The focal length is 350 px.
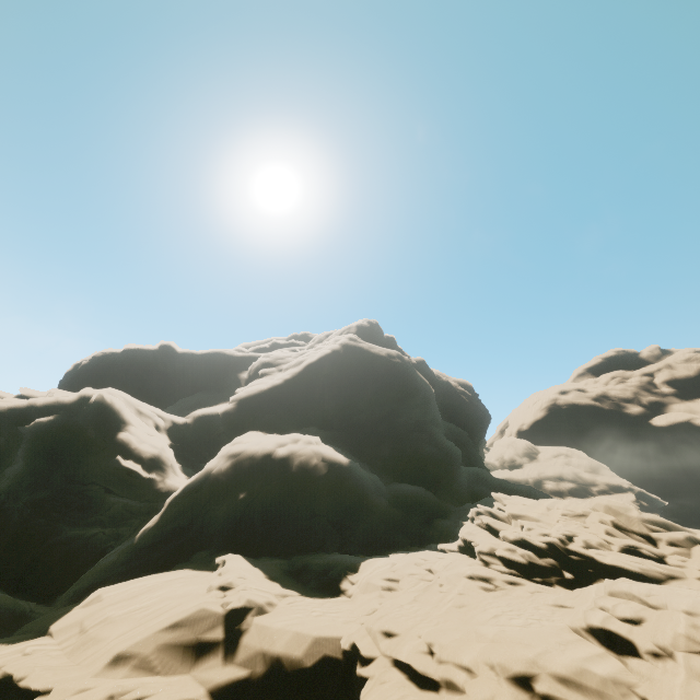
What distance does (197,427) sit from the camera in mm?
31109

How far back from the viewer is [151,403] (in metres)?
44.1

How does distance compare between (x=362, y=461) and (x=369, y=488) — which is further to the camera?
(x=362, y=461)

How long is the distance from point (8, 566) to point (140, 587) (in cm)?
1190

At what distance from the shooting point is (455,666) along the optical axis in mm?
8203

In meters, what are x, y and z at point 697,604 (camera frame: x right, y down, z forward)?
(8.31, 6.08, 8.38)

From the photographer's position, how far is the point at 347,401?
3553 centimetres

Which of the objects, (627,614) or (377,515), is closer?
(627,614)

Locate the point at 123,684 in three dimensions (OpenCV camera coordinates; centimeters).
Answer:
(-604, 890, 932)

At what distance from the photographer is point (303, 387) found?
36000mm

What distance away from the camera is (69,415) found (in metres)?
22.1

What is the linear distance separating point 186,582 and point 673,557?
1868 centimetres

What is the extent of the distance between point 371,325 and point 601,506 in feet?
138

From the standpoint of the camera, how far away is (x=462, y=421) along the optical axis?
55.2 meters

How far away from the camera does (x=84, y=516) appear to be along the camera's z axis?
2030 centimetres

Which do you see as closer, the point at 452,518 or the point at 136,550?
the point at 136,550

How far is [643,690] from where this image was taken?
750 cm

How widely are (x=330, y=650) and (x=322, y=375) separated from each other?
1100 inches

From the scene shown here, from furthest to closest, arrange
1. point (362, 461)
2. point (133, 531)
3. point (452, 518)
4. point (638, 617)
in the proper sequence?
1. point (362, 461)
2. point (452, 518)
3. point (133, 531)
4. point (638, 617)

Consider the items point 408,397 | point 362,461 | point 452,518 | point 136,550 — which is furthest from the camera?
point 408,397

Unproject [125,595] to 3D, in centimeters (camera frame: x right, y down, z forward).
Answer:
(-868, 949, 1352)

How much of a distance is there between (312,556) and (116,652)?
8.84 m

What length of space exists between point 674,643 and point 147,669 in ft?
44.3
